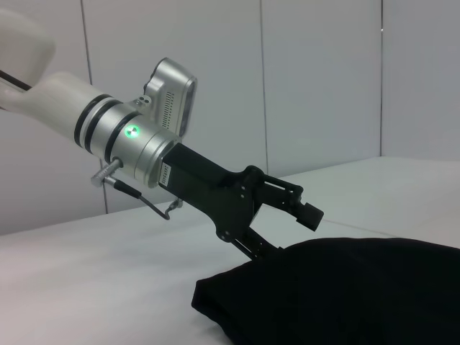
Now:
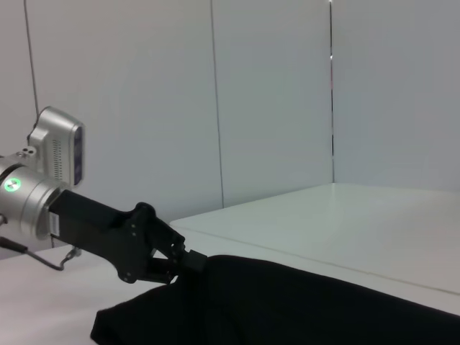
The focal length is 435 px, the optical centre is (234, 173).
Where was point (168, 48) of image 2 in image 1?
[215, 18]
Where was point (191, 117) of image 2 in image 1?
[238, 89]
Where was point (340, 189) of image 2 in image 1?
[388, 163]
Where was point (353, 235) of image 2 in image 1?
[404, 207]
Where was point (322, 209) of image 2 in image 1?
[370, 181]
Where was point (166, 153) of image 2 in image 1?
[213, 124]
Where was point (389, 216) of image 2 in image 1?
[441, 189]
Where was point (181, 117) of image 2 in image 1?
[227, 89]
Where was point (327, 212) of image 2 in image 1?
[376, 185]
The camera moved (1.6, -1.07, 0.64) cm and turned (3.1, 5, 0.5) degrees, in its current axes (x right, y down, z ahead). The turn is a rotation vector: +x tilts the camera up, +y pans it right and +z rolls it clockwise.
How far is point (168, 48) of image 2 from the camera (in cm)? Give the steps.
Match in image 1: (215, 18)
Lens distortion: small
With the camera's turn undone = (215, 18) rotated by (-3.1, -5, -0.5) degrees = (176, 43)
Shift in x = 176 - 168 = 8 px, too small to triangulate
Depth by eye: about 91.9 cm
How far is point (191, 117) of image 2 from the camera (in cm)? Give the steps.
Match in image 1: (238, 89)
Lens distortion: small
With the camera's turn undone = (238, 89) rotated by (-3.1, -5, -0.5) degrees = (199, 113)
Shift in x = 199 - 191 = 8 px, too small to triangulate
Depth by eye: about 96.8 cm
